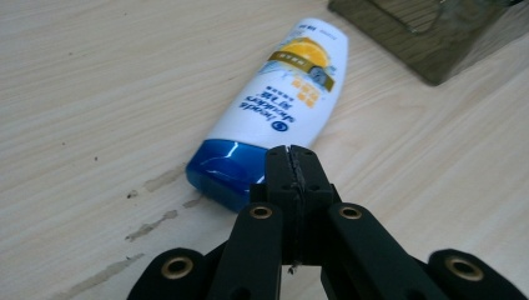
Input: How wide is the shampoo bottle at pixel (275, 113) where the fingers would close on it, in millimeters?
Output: 55
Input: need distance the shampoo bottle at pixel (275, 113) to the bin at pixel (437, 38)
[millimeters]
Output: 165
